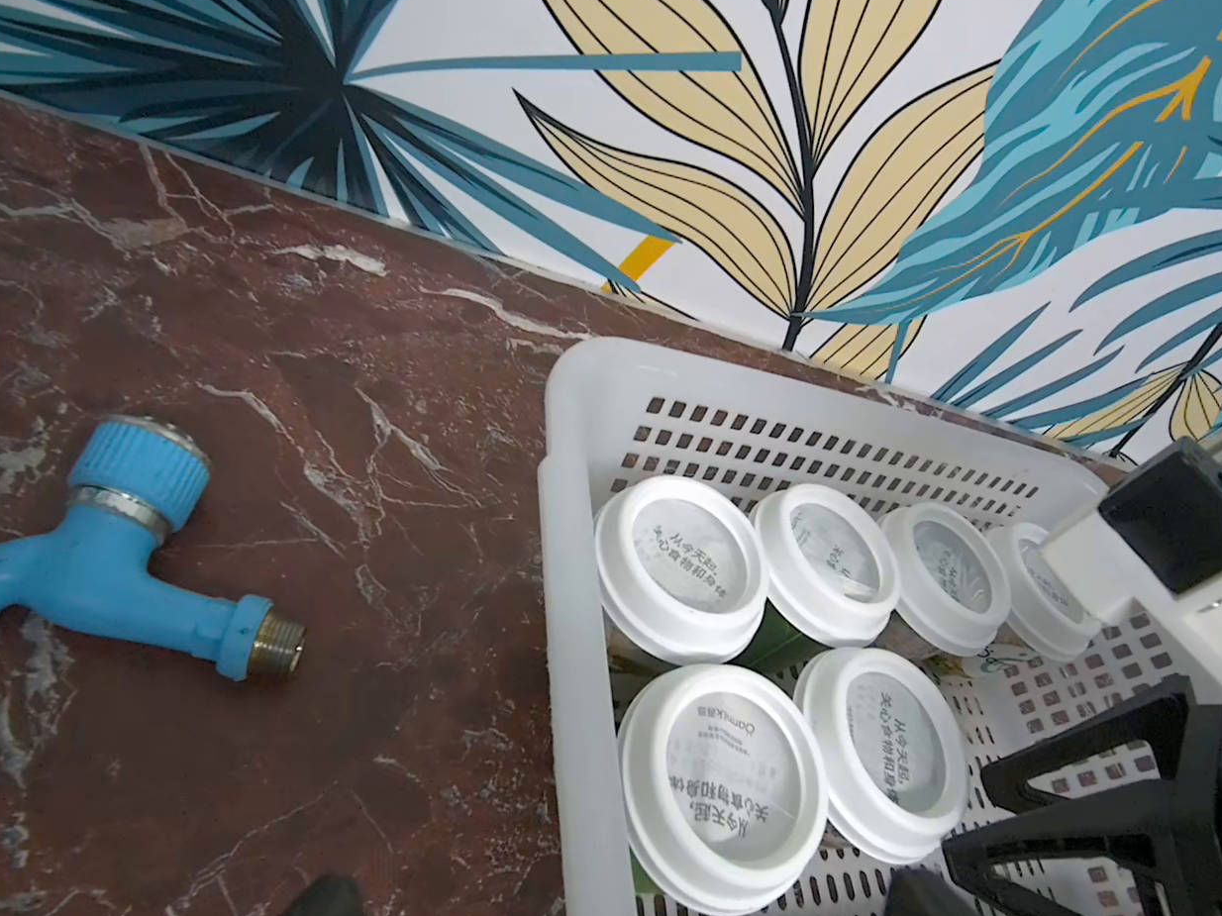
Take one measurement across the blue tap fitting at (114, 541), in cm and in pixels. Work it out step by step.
True span ≈ 7.1 cm
Endpoints: (101, 635), (133, 416)
Span in the image = sqrt((133 - 101)^2 + (635 - 416)^2) = 221 px
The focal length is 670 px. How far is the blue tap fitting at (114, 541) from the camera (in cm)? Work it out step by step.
Distance from the camera = focal length * true span / span in the image = 670 * 7.1 / 221 = 21.5 cm
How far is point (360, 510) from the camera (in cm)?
29.7
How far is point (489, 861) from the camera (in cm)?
24.6
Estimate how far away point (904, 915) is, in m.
0.090
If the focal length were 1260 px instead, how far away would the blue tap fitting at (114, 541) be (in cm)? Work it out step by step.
Distance from the camera = focal length * true span / span in the image = 1260 * 7.1 / 221 = 40.5 cm
